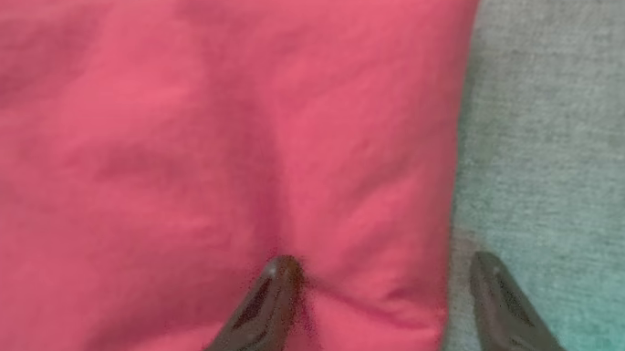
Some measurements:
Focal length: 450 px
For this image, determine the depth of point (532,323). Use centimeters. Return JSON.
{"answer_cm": 7.6}
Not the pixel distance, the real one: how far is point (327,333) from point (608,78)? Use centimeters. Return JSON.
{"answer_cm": 8.4}
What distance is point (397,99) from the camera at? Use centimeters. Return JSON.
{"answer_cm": 9.2}
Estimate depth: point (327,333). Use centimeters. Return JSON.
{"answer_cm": 9.4}
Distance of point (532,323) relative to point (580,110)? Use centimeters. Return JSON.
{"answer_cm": 4.9}
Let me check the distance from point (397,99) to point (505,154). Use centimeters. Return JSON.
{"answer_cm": 2.8}
